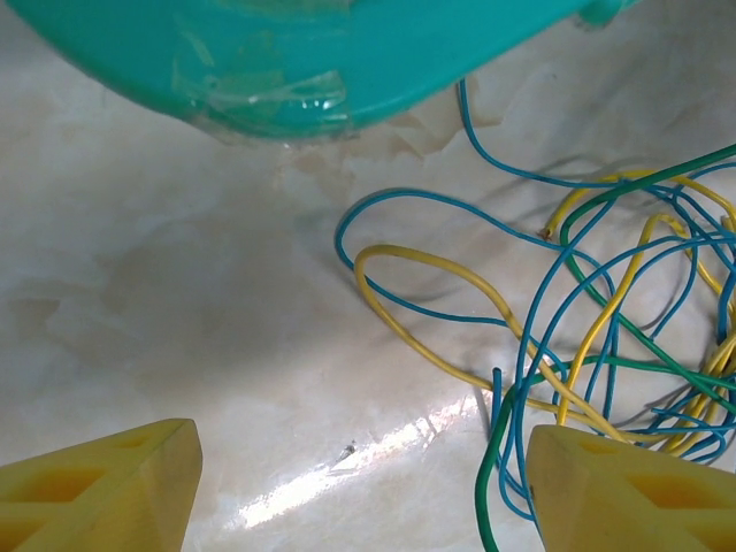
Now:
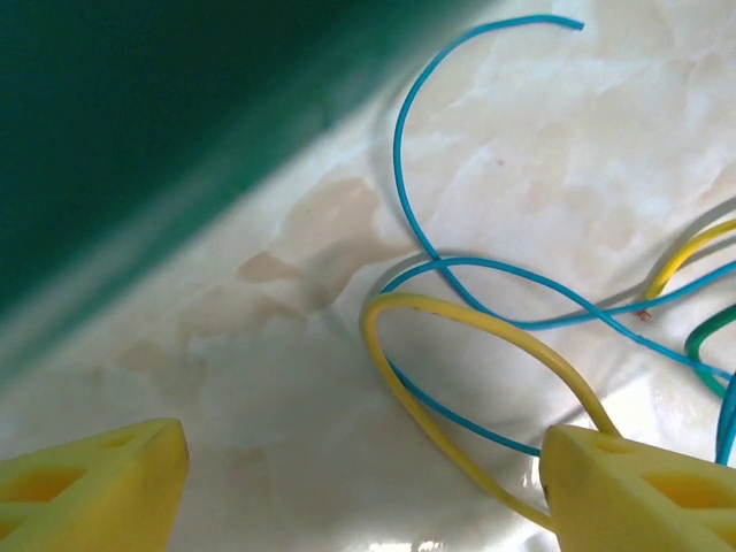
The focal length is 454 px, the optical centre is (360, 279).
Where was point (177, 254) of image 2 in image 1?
hidden
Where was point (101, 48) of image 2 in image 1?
out of view
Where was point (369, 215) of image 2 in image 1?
[470, 95]
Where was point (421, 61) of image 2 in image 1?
out of view
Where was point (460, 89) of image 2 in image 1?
hidden
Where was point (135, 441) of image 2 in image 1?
on the gripper
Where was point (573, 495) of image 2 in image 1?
on the gripper
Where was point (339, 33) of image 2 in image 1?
out of view
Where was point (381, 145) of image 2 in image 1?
hidden
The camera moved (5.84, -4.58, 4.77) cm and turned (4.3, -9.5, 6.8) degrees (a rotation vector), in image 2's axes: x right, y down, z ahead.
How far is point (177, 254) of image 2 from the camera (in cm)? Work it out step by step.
Same point in image 1: hidden, so can't triangulate
Depth by eye ≈ 11.2 cm
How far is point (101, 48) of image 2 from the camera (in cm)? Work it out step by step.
Same point in image 1: out of view, so can't triangulate
Depth by eye ≈ 11.4 cm
